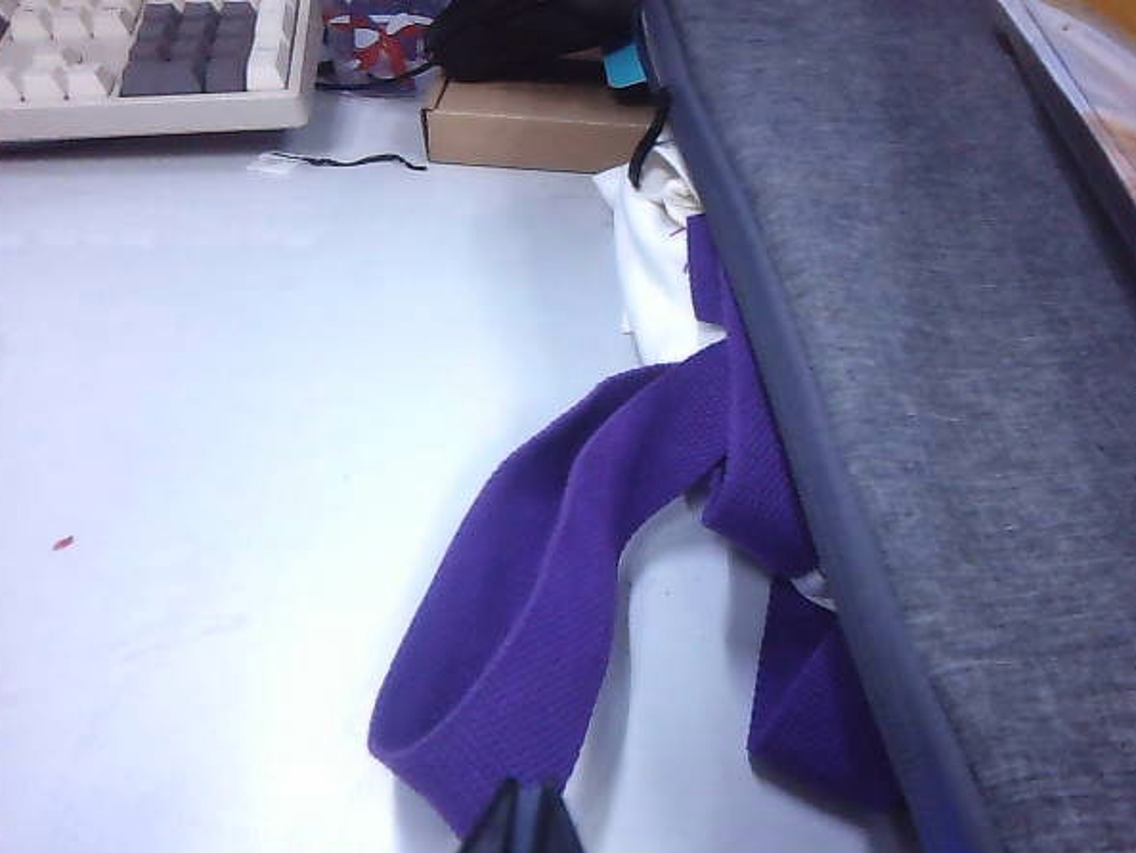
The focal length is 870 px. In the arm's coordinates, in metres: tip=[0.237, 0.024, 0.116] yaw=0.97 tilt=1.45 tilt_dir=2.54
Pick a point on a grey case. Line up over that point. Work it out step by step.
Grey case: at (962, 383)
Spot straight below the gripper: below the picture
Error right in the picture ≈ 0.091 m
Error up in the picture ≈ 0.125 m
Picture right, in the arm's axes = (cos(yaw), sin(yaw)) = (cos(0.97), sin(0.97)) = (0.565, 0.825)
Picture up, in the arm's axes = (-sin(yaw), cos(yaw)) = (-0.825, 0.565)
Move = error right × picture right + error up × picture up = 0.091 × (0.565, 0.825) + 0.125 × (-0.825, 0.565) = (-0.052, 0.146) m
Target = tip + move = (0.237, 0.024) + (-0.052, 0.146) = (0.185, 0.170) m
Distance to move = √((-0.052)² + 0.146²) = 0.155 m
Already lined up (within 0.02 m)? 0.155 ≥ 0.02, so no
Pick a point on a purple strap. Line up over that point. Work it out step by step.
Purple strap: at (561, 595)
Spot straight below the gripper: below the picture
Error right in the picture ≈ -0.003 m
Error up in the picture ≈ 0.095 m
Picture right, in the arm's axes = (cos(yaw), sin(yaw)) = (cos(0.97), sin(0.97)) = (0.565, 0.825)
Picture up, in the arm's axes = (-sin(yaw), cos(yaw)) = (-0.825, 0.565)
Move = error right × picture right + error up × picture up = -0.003 × (0.565, 0.825) + 0.095 × (-0.825, 0.565) = (-0.080, 0.051) m
Target = tip + move = (0.237, 0.024) + (-0.080, 0.051) = (0.157, 0.075) m
Distance to move = √((-0.080)² + 0.051²) = 0.095 m
Already lined up (within 0.02 m)? 0.095 ≥ 0.02, so no
